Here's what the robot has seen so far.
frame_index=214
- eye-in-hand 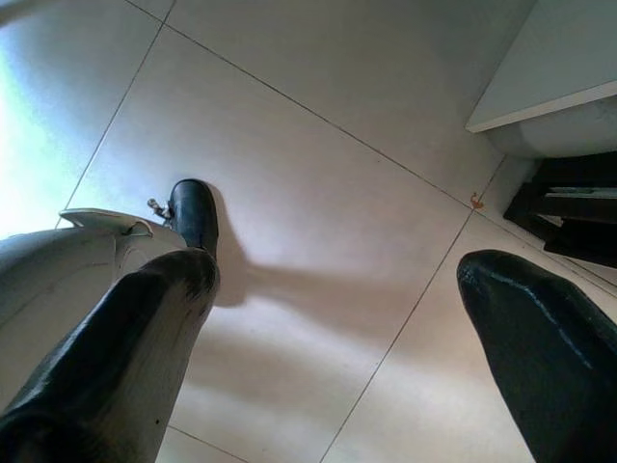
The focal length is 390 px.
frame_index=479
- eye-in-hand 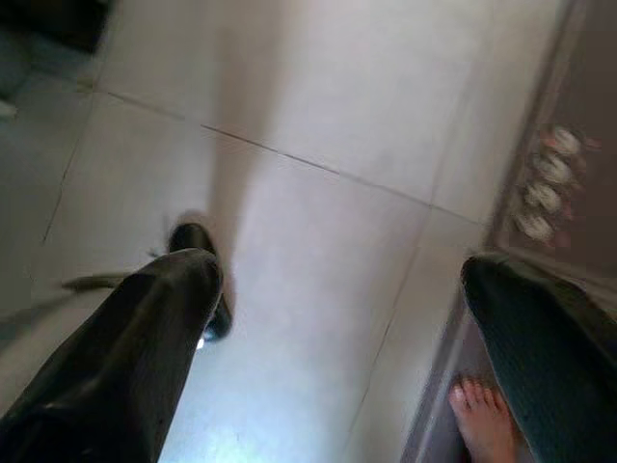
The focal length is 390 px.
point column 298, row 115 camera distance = 64.9 cm
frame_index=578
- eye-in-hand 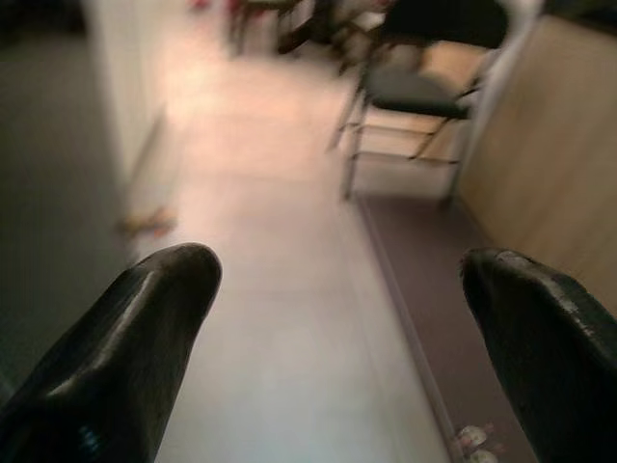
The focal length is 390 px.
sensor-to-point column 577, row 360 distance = 6.3 cm
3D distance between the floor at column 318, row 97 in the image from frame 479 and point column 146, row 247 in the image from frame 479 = 38.2 cm
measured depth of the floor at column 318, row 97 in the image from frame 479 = 65.0 cm
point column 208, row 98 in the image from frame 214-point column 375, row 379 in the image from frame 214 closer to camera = point column 208, row 98 in the image from frame 214
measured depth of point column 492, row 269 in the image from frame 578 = 8.9 cm
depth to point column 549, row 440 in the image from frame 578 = 7.1 cm
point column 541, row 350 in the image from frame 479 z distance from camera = 7.2 cm
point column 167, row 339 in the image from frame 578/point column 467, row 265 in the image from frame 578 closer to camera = point column 167, row 339 in the image from frame 578
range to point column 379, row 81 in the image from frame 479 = 65.6 cm
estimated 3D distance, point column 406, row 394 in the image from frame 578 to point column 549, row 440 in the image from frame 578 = 89.8 cm
